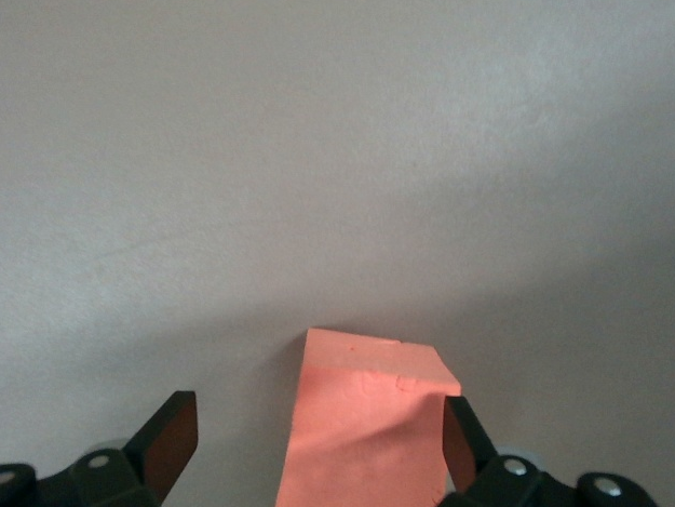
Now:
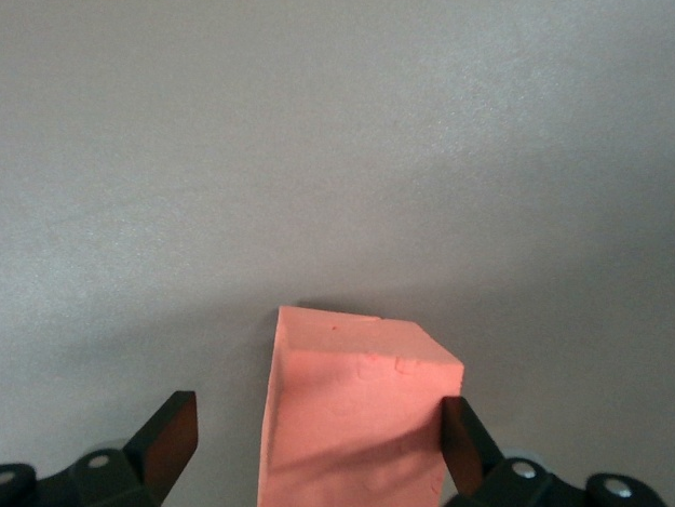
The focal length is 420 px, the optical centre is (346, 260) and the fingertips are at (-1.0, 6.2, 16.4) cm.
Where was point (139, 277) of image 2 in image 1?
[178, 304]
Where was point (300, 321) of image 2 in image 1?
[323, 342]
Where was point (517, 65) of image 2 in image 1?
[525, 112]
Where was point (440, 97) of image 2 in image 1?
[455, 141]
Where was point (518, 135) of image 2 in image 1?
[527, 175]
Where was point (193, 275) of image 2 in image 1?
[227, 302]
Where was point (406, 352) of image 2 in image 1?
[409, 372]
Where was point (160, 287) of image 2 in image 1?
[195, 312]
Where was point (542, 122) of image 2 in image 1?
[549, 163]
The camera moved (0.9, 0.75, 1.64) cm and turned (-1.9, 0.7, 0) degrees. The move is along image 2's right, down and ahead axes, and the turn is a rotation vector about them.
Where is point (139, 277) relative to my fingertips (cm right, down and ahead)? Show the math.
In image 1: (178, 304)
Lens distortion: small
Without the rotation = (178, 304) rotated by (1.9, -0.7, 0) degrees = (173, 290)
Disparity in x = 173 - 139 = 34 px
Pixels from centre = 173 - 346 = -173 px
Depth = (focal length * move right - pixels from centre * move ahead) / disparity = (420 * 0.9 - (-173) * 1.64) / 34 = (378 - (-283.72)) / 34 = 661.72 / 34 = 19.5 cm
Right of the camera = (x - centre x) * depth / focal length = (139 - 346) * 19.5 / 420 = -9.6 cm
Down from the camera = (y - centre y) * depth / focal length = (277 - 260) * 19.5 / 420 = 0.8 cm
Offset = (right, down, depth) - fingertips = (-9.6, 0.8, 19.5) - (-1.0, 6.2, 16.4) = (-8.6, -5.4, 3.1) cm
If I closed now, would that point be between the fingertips? no
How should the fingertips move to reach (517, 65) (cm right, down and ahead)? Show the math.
In image 1: (525, 112)
Lens distortion: small
Without the rotation = (525, 112) rotated by (1.9, -0.7, 0) degrees = (521, 97)
Disparity in y = 97 - 65 = 32 px
Pixels from centre = 97 - 260 = -163 px
Depth = (focal length * move down - pixels from centre * move ahead) / disparity = (420 * 0.75 - (-163) * 1.64) / 32 = (315 - (-267.32)) / 32 = 582.32 / 32 = 18.2 cm
Right of the camera ≈ 7.5 cm
Down from the camera ≈ -8.6 cm
Offset = (right, down, depth) - fingertips = (7.5, -8.6, 18.2) - (-1.0, 6.2, 16.4) = (8.5, -14.8, 1.8) cm
If I closed now, would that point be between the fingertips? no
